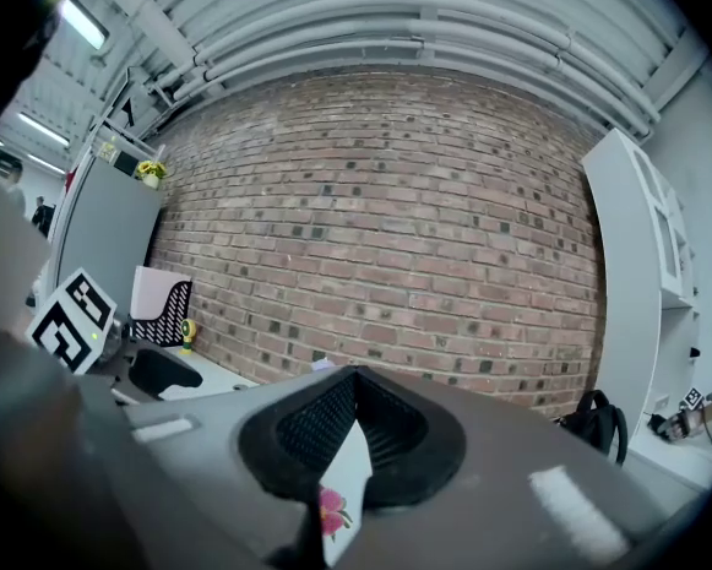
Question: between the spot at pixel (511,335) and the spot at pixel (237,315) which is further from camera
Answer: The spot at pixel (237,315).

Question: Which is nearer in depth, the spot at pixel (248,289) or the spot at pixel (195,174)?
Answer: The spot at pixel (248,289).

Question: Taking depth into account, what's the distance between the spot at pixel (251,226) and the spot at pixel (319,129)?
Answer: ~54.2cm.

Question: Please report the distance between the lens and the spot at pixel (392,324).
Answer: ~56.5cm.

Question: How far is the spot at pixel (251,226) from me, looking through this camera?
Answer: ~67.8cm.

Question: What's the z-distance of the spot at pixel (319,129) from the camera?
Answer: ~68.4cm.

Question: For the log: distance between the spot at pixel (237,315) and the spot at pixel (248,289)?
Answer: ~11.3cm.

